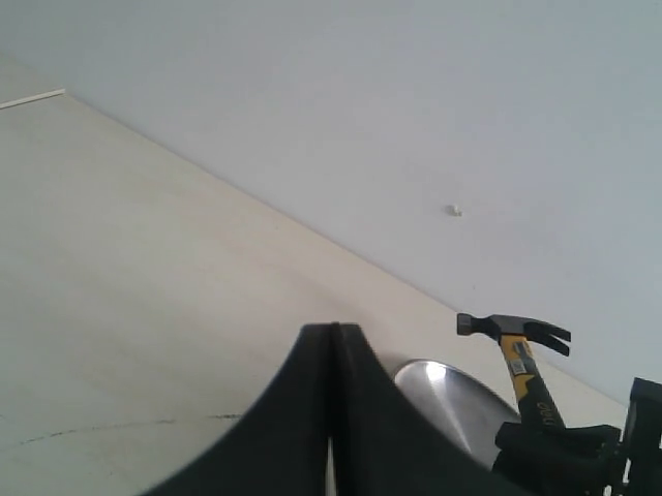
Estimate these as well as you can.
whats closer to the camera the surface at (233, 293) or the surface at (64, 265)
Of the surface at (64, 265) and the surface at (233, 293), the one nearer the lens is the surface at (64, 265).
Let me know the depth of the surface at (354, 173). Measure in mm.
The camera sees the surface at (354, 173) at a depth of 662 millimeters.
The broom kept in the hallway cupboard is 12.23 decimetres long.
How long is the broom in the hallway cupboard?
The broom is 12.23 decimetres long.
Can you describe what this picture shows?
A hammer and a shiny round metal dish are at the lower right of a pale surface, with dark parts in the foreground and a wall behind.
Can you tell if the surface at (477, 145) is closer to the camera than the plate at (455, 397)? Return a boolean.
false
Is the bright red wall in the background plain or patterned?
The wall isn't red; it's plain grey.
